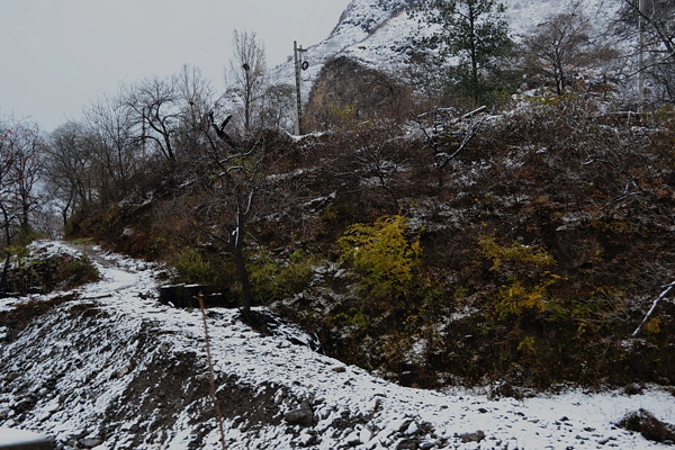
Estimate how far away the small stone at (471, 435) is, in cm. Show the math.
Edges: (460, 439), (485, 434)
Real size: about 29.6 cm
Apparent size = sqrt((485 - 460)^2 + (439 - 434)^2) = 25 px
Focal length: about 390 px
Distance = focal length * real size / apparent size = 390 * 29.6 / 25 = 461.8 cm
